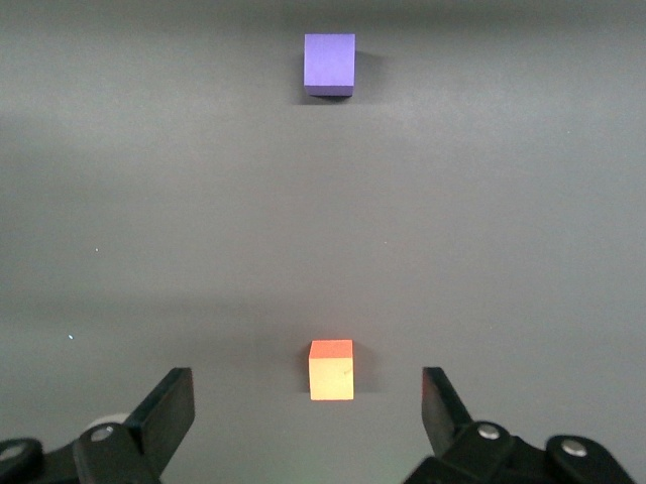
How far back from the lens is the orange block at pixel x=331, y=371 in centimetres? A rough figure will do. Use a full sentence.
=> As far as I can tell, the orange block at pixel x=331, y=371 is 53 centimetres from the camera.
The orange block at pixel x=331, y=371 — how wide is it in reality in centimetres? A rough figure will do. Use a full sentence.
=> Width-wise, the orange block at pixel x=331, y=371 comes in at 6 centimetres.
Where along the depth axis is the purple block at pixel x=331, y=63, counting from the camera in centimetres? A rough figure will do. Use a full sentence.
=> The purple block at pixel x=331, y=63 sits 48 centimetres from the camera.
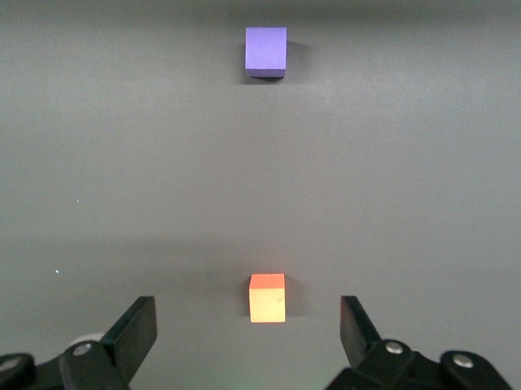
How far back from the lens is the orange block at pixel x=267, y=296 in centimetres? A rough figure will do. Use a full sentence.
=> As far as I can tell, the orange block at pixel x=267, y=296 is 53 centimetres from the camera.
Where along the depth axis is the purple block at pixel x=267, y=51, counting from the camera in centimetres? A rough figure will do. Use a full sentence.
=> The purple block at pixel x=267, y=51 sits 48 centimetres from the camera.
